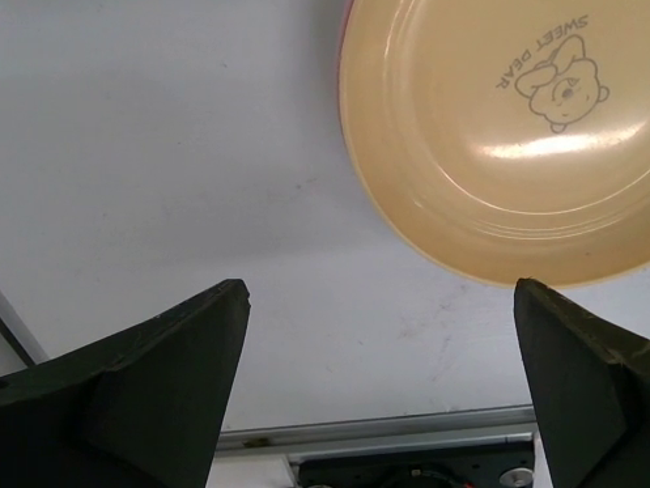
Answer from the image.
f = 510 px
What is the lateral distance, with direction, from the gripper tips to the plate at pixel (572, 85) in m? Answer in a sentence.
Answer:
The TCP must translate sideways to align with the plate at pixel (572, 85), by 0.087 m to the right.
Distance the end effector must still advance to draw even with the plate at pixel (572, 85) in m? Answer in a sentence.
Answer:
Along the gripper's pointing direction, the plate at pixel (572, 85) lies ahead of the fingertips by 0.119 m.
